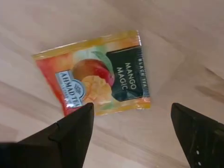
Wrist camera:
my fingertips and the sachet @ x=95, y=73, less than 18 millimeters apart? nope
